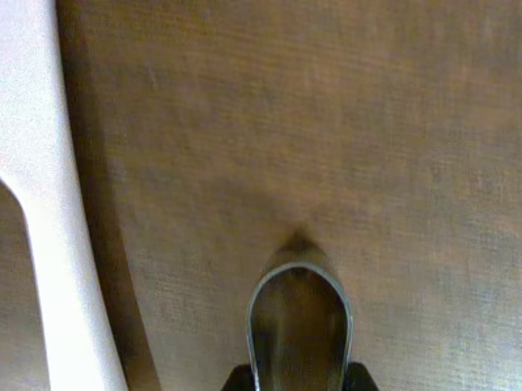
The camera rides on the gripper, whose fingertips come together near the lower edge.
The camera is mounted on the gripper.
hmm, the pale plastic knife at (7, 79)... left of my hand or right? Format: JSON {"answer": "left"}
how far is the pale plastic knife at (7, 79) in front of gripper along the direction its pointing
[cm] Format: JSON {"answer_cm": 2.4}
